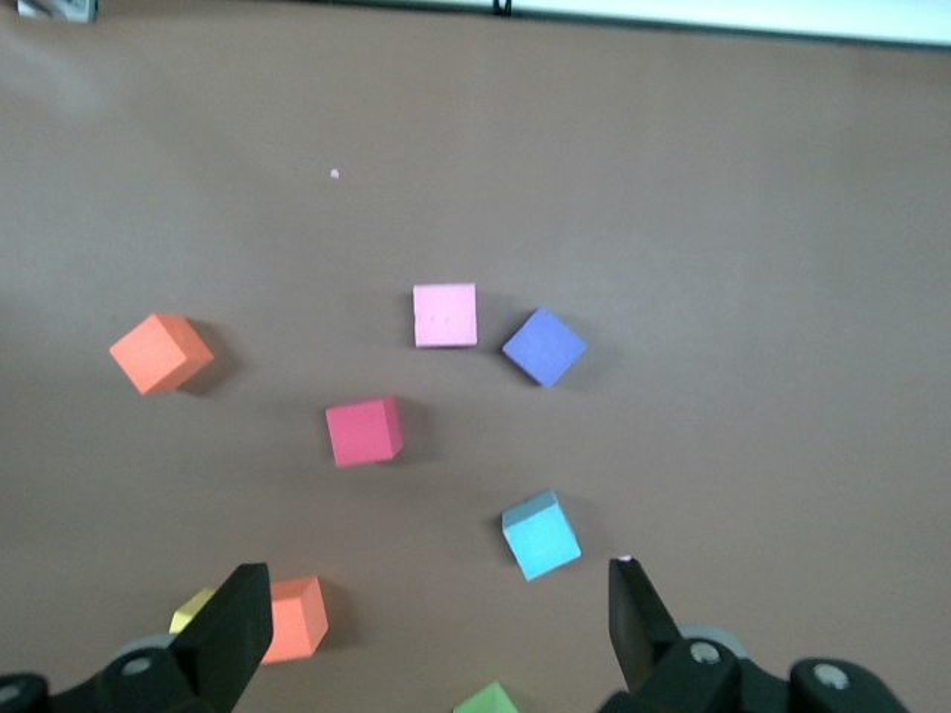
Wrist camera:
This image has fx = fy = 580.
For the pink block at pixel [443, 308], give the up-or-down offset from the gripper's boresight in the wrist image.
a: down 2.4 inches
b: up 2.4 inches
b
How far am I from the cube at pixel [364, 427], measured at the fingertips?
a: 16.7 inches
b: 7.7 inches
a
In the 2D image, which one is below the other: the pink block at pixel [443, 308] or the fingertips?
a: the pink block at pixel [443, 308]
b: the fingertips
b
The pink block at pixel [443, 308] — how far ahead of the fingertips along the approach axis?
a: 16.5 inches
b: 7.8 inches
a
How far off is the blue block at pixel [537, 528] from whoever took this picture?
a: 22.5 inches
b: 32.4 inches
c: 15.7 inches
a
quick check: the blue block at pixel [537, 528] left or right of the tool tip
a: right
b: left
a
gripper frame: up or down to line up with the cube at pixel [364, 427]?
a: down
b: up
a
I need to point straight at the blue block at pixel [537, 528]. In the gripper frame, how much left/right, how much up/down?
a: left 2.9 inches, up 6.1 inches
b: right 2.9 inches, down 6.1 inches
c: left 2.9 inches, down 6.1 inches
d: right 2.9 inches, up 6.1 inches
b
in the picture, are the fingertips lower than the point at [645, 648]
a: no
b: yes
a
